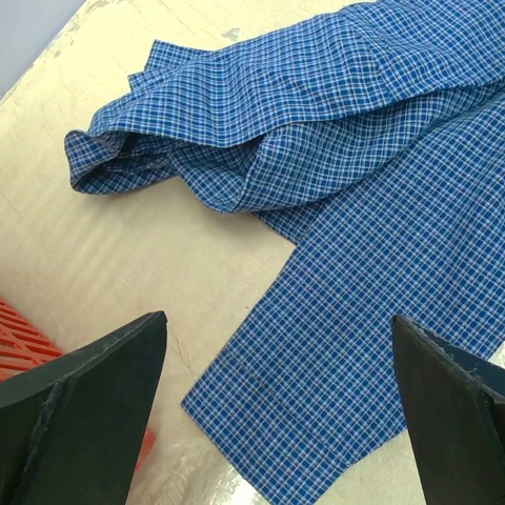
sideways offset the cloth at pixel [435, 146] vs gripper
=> 10.8 centimetres to the right.
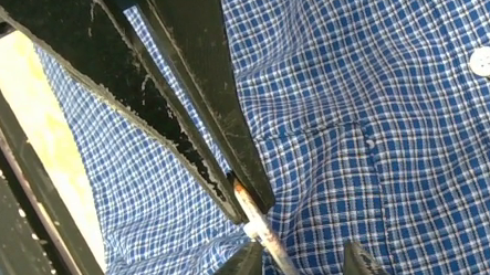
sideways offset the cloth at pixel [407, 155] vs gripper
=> 4.7 centimetres to the right.
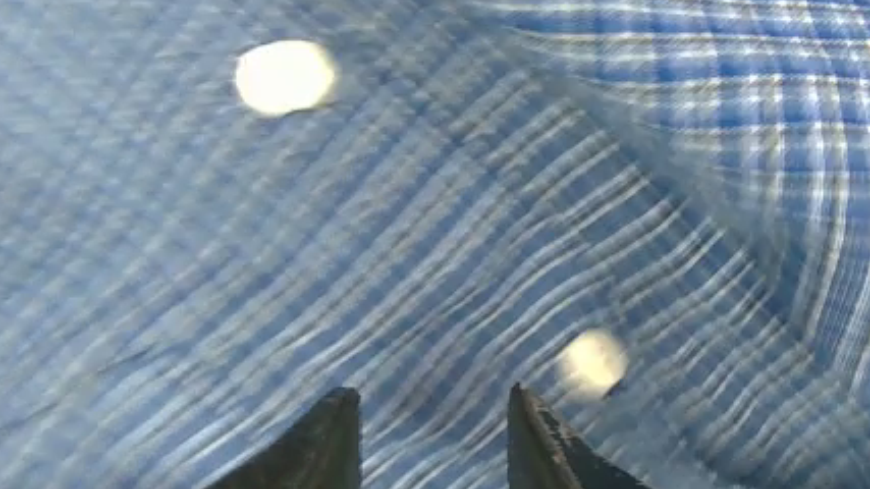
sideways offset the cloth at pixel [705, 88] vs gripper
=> 4.5 centimetres to the right.
